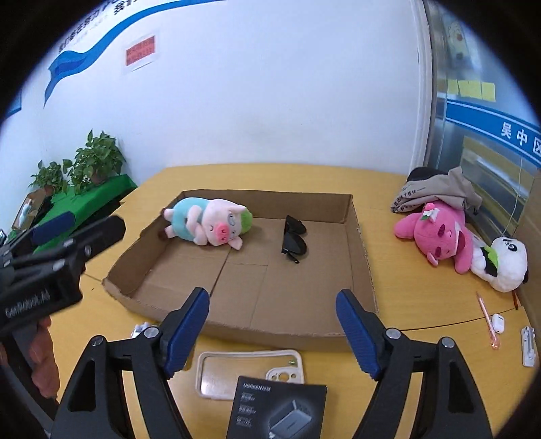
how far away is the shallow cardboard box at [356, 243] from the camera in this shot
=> 36.3 cm
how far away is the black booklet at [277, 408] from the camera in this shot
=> 15.4 cm
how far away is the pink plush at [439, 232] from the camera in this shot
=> 32.8 cm
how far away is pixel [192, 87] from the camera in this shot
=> 69.5 cm
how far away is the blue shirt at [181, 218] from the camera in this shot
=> 40.4 cm
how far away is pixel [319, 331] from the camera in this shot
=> 27.6 cm
